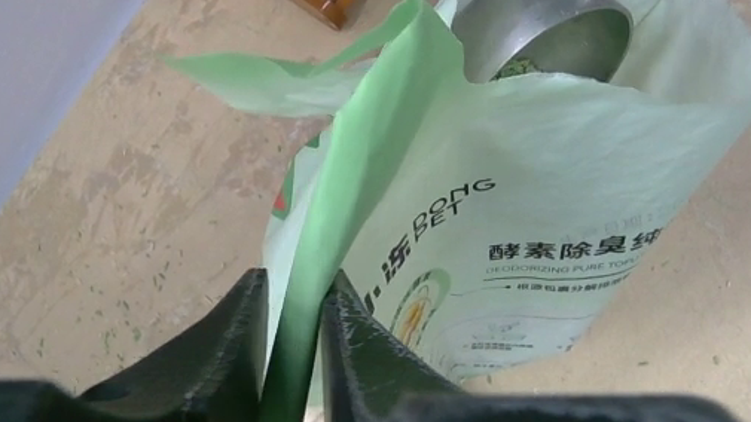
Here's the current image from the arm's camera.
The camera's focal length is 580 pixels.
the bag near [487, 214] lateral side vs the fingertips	right
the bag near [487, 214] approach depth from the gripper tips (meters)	0.053
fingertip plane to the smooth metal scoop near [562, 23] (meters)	0.085
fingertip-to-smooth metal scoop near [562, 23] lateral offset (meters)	right: 0.087
